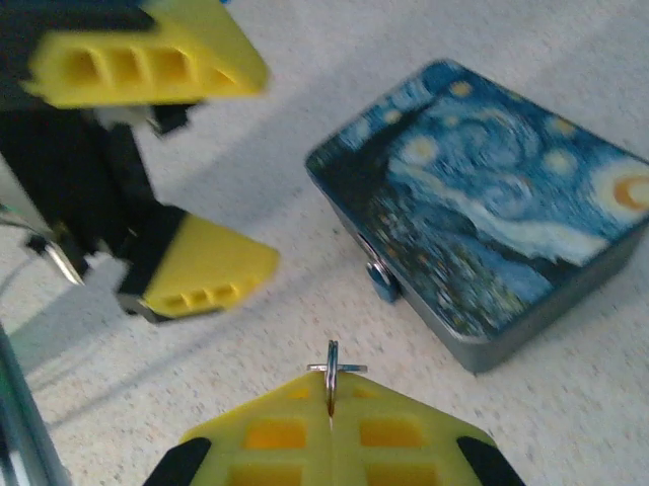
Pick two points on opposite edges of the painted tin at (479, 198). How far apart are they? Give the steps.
Actual size: about 14.8 cm
Endpoints: (372, 282), (574, 125)
Apparent size = sqrt((574 - 372)^2 + (282 - 125)^2) = 256 px
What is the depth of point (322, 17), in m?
0.510
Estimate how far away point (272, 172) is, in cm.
39.5
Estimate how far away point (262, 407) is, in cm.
7.4
